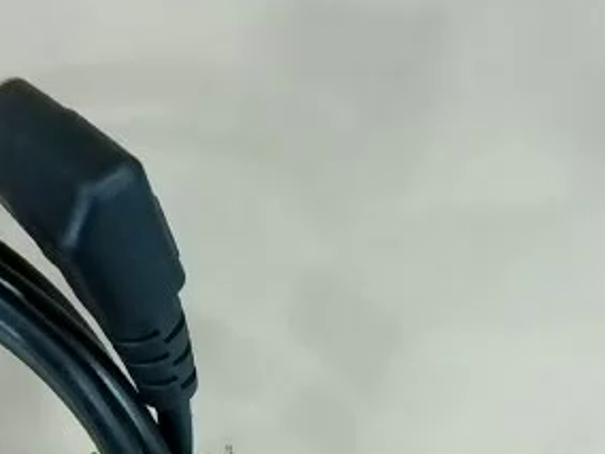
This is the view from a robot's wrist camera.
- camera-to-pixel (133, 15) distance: 0.196 m.
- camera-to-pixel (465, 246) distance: 0.229 m.
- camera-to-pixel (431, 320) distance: 0.233 m.
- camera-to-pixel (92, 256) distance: 0.102 m.
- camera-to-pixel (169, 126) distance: 0.205 m.
